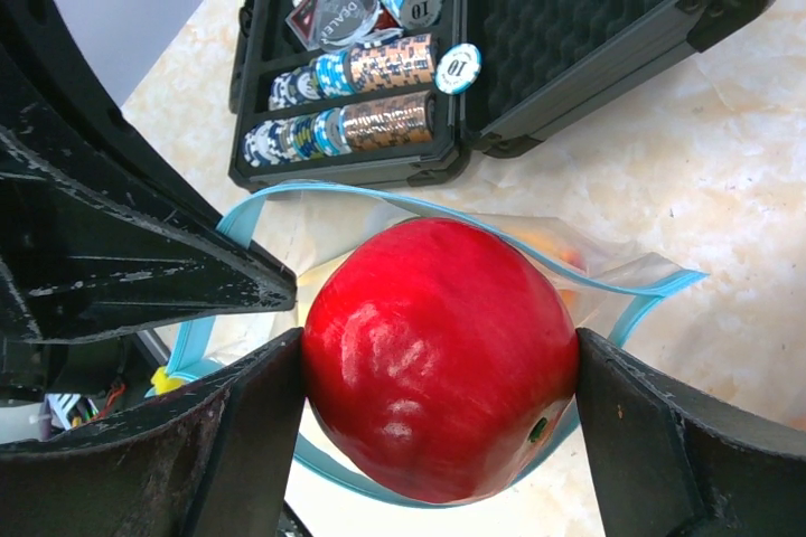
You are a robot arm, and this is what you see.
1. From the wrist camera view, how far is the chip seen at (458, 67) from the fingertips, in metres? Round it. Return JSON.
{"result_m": 0.27}
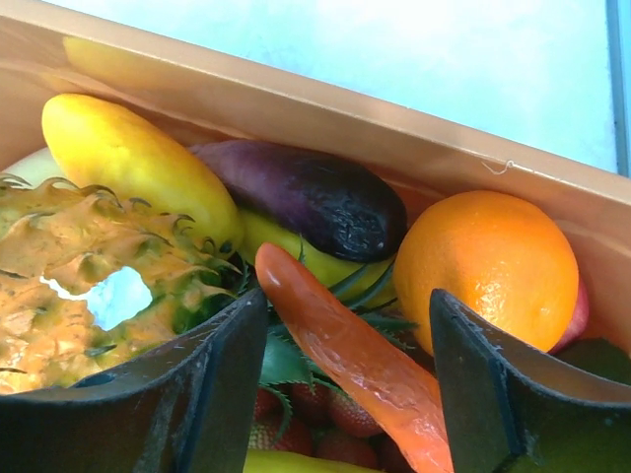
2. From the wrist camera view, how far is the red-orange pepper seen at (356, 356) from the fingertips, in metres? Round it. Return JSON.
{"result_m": 0.02}
